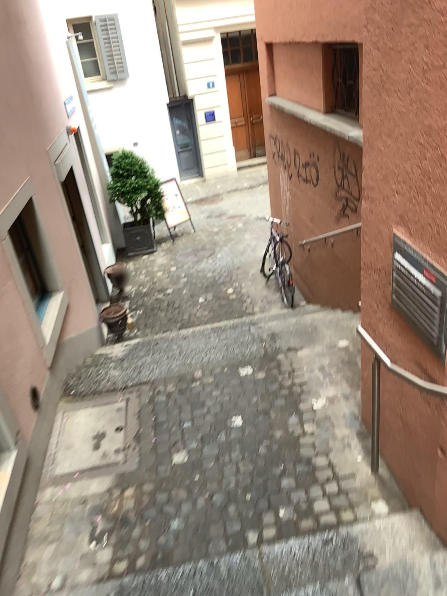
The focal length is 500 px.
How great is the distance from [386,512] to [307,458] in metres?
0.59

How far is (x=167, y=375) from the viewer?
13.7ft

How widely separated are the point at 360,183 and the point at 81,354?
318 cm

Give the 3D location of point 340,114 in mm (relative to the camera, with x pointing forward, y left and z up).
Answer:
(4664, -1098, 1659)

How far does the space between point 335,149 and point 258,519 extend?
3340mm

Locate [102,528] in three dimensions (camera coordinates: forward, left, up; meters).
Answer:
(2.79, 0.67, -1.33)

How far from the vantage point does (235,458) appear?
318cm

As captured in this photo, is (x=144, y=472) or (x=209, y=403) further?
(x=209, y=403)

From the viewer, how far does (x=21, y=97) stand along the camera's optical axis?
450 centimetres

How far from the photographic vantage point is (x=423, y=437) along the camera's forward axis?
2.28 meters

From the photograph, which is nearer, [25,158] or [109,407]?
[109,407]

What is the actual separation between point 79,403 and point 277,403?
1571 mm

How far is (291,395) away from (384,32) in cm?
246

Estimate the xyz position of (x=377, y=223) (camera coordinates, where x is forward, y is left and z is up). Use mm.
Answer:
(2449, -760, 334)

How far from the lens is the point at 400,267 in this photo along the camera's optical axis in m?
2.15

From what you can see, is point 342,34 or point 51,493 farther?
point 342,34

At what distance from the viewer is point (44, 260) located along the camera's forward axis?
442 centimetres

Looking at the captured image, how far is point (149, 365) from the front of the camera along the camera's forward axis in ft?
14.4

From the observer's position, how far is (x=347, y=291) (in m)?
4.75

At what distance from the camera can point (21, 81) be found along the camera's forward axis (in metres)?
4.68

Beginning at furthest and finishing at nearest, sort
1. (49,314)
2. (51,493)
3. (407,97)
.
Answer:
(49,314)
(51,493)
(407,97)

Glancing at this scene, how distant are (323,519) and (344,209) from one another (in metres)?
3.05

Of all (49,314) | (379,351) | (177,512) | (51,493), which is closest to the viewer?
(379,351)
